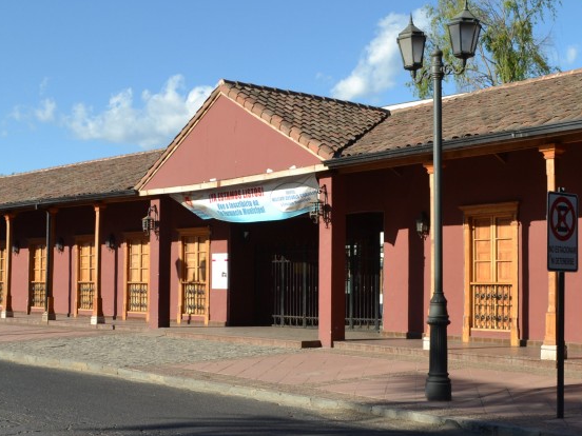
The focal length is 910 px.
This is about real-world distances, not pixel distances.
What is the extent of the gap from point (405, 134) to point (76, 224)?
1345 centimetres

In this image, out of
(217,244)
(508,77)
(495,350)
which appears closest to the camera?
(495,350)

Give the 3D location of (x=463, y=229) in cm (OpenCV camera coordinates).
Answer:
(325, 21, 1724)

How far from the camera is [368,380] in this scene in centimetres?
1301

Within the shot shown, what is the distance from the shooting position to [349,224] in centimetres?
2021

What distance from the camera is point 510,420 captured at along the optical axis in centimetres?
976

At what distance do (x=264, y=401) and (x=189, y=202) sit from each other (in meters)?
9.94

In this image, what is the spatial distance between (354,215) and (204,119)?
4.09 metres

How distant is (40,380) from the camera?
1345cm

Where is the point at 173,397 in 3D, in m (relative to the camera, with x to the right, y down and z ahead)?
(-1.55, 2.37, 11.85)

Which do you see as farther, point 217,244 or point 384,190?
point 217,244

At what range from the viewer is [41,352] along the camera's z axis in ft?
56.8

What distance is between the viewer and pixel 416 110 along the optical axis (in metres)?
19.6

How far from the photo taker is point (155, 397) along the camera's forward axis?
11776 mm

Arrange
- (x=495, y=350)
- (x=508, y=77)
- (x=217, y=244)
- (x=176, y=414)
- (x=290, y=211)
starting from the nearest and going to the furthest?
(x=176, y=414), (x=495, y=350), (x=290, y=211), (x=217, y=244), (x=508, y=77)

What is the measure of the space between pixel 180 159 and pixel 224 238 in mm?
2496

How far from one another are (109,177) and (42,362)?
10.5 m

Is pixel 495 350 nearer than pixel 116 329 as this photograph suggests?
Yes

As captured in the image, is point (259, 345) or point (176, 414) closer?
point (176, 414)

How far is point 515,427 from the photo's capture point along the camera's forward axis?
369 inches

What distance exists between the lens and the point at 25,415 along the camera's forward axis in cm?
980

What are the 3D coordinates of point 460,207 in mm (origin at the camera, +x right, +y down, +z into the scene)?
(3198, -188, 17280)

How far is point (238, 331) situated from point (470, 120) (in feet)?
24.9
